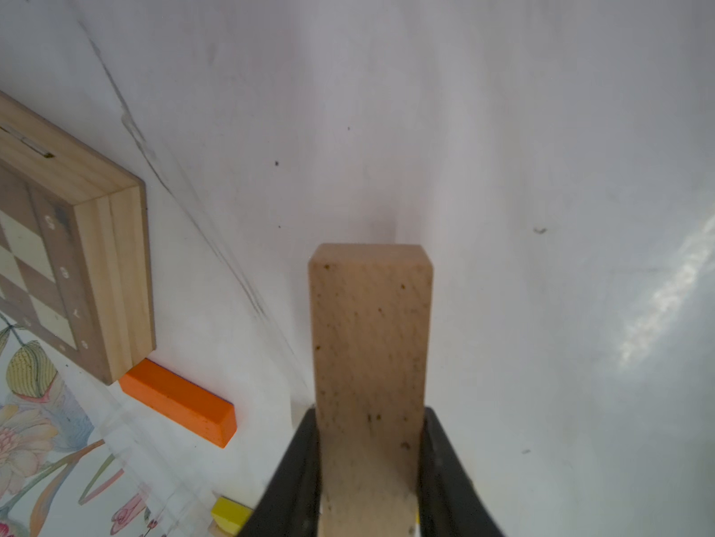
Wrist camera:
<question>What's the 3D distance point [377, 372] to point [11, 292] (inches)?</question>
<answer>8.3 inches</answer>
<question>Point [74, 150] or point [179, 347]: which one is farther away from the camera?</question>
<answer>point [179, 347]</answer>
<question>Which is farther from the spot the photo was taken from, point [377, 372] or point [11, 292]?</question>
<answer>point [11, 292]</answer>
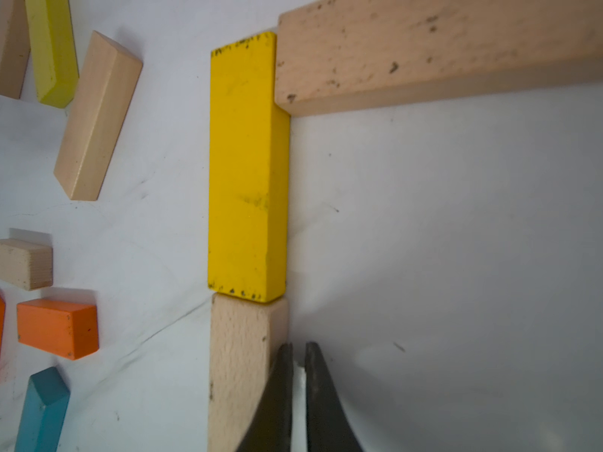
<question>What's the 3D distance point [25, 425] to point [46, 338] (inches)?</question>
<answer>2.9 inches</answer>
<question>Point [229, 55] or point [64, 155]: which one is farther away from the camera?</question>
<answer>point [64, 155]</answer>
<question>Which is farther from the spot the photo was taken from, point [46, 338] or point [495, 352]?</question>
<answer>point [46, 338]</answer>
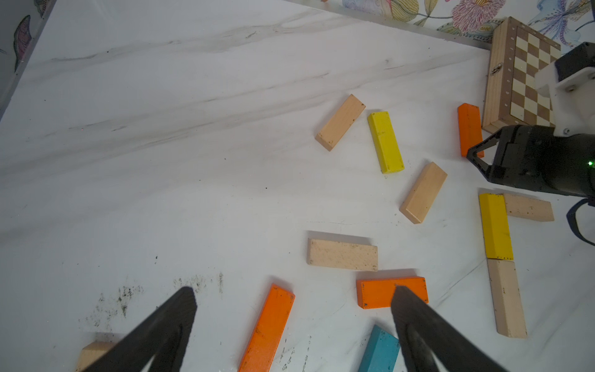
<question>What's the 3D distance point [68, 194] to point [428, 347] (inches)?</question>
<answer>13.5 inches</answer>
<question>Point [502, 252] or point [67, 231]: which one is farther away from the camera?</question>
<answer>point [502, 252]</answer>
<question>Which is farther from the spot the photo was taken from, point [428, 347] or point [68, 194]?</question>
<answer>point [68, 194]</answer>
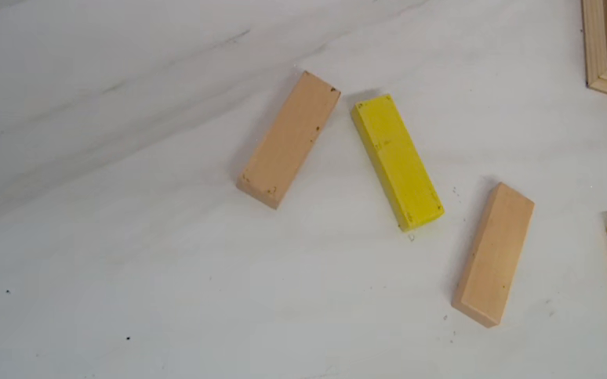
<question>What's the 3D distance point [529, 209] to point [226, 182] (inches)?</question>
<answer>8.1 inches</answer>
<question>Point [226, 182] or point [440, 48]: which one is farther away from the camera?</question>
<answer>point [440, 48]</answer>
